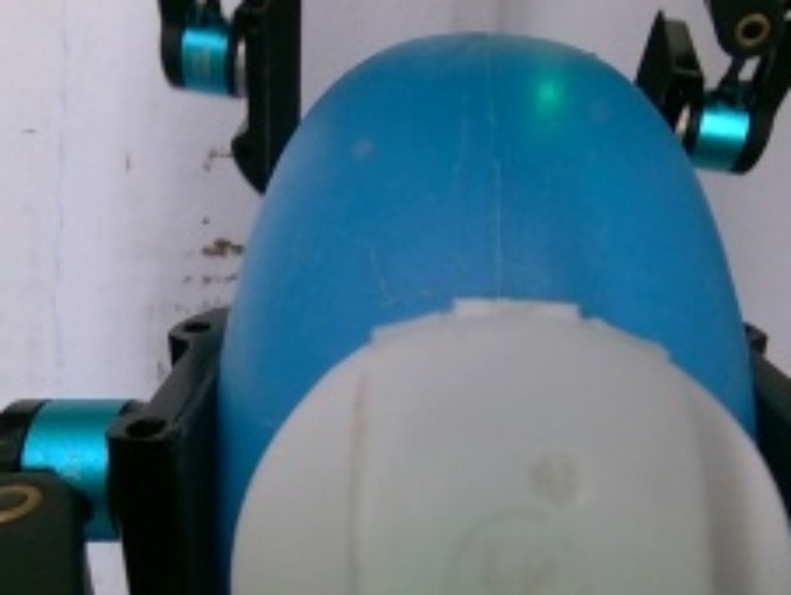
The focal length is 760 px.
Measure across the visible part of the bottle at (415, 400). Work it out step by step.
True size ≈ 5.9 cm
Endpoints: (221, 402), (749, 397)
Size in pixels = √((749 − 221)² + (402 − 397)²) = 528 px
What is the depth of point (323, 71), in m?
0.27
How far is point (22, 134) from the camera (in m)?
0.28
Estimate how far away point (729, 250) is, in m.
0.27
